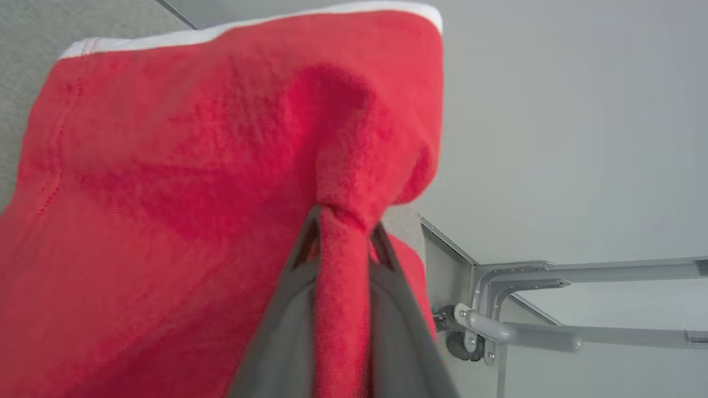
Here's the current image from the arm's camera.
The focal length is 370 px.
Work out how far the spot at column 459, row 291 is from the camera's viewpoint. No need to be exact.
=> Approx. 88 centimetres
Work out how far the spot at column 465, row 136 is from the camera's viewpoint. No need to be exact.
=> Approx. 56 centimetres
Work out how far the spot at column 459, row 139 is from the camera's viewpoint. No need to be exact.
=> Approx. 57 centimetres
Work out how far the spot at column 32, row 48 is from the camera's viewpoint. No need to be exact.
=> Approx. 16 centimetres
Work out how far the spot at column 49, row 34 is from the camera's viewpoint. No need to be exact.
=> Approx. 17 centimetres
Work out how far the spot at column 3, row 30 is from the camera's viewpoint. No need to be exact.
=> Approx. 15 centimetres
